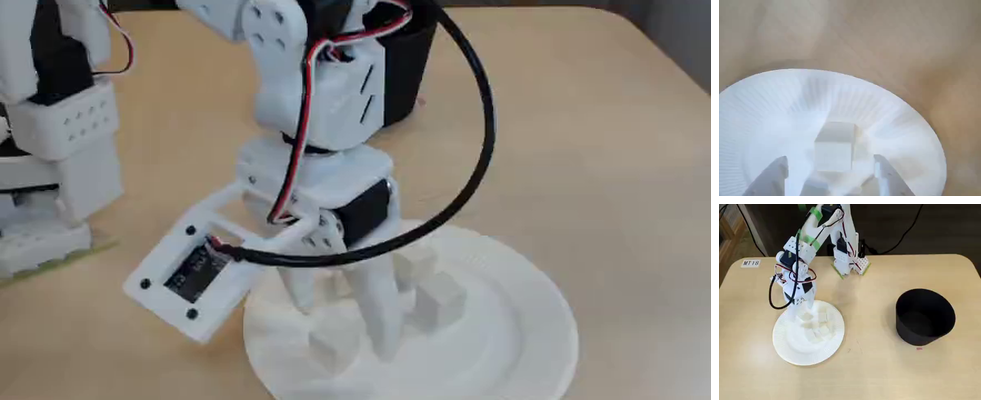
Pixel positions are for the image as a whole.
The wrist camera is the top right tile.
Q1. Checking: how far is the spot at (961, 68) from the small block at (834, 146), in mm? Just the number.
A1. 88

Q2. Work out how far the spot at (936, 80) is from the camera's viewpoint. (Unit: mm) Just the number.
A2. 130

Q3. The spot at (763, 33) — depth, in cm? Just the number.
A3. 12.2

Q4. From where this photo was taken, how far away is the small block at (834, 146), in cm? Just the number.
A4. 12.1

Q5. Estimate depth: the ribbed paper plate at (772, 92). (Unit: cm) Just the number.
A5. 12.6

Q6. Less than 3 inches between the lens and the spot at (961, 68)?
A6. No

